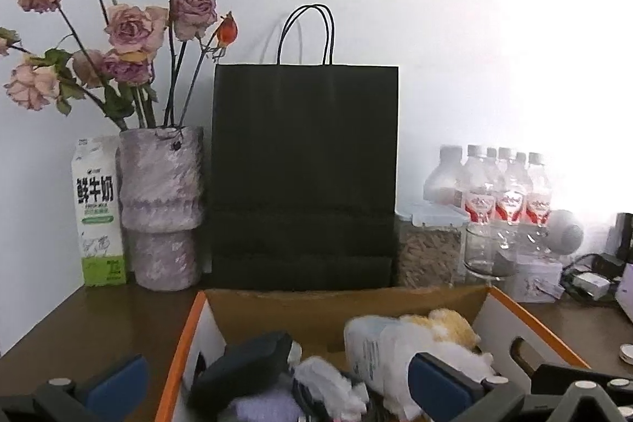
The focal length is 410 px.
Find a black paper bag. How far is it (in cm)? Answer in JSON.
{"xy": [304, 142], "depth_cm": 53.3}
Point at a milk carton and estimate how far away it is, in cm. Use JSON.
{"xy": [95, 171], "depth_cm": 56.8}
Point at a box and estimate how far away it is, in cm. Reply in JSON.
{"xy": [222, 318], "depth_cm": 43.0}
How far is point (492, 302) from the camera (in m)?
0.419
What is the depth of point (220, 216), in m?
0.567
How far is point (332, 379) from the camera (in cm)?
30.1
